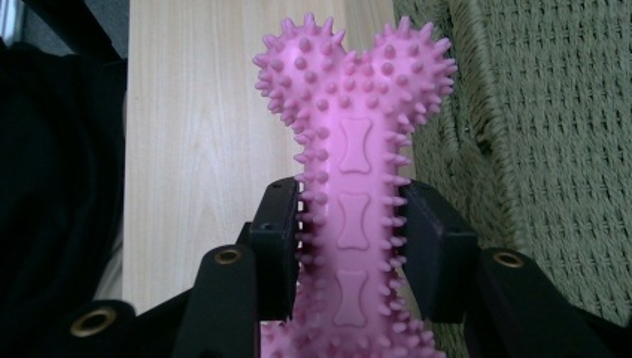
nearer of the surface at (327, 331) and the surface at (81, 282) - the surface at (327, 331)
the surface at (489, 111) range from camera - 0.249 m
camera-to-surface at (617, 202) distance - 0.228 m
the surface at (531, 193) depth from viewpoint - 0.234 m
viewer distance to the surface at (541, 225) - 0.229 m
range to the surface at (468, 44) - 0.262 m
